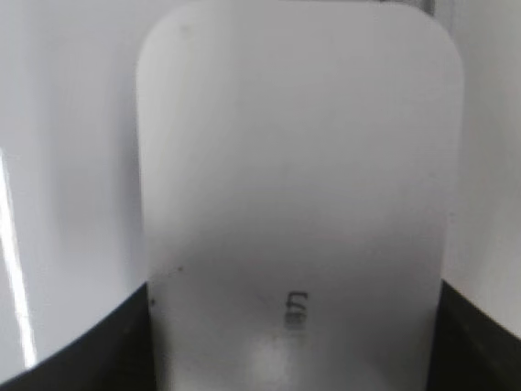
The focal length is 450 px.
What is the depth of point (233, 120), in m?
0.084
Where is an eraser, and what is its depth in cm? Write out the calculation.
Pixel: (298, 211)
Edges: (144, 219), (445, 219)
Span in the image = 445 - 144 = 301 px
True span ≈ 6.0 cm
Distance = focal length * true span / span in the image = 450 * 6.0 / 301 = 9.0 cm
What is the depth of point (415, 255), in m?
0.091
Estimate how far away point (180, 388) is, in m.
0.096
